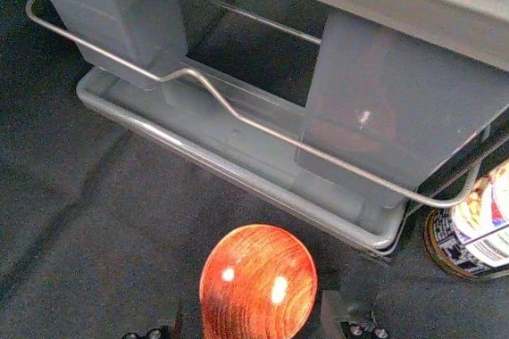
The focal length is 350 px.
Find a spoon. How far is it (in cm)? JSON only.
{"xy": [259, 281], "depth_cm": 19.3}
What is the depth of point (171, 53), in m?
0.209
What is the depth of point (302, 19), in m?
0.299
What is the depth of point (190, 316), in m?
0.205
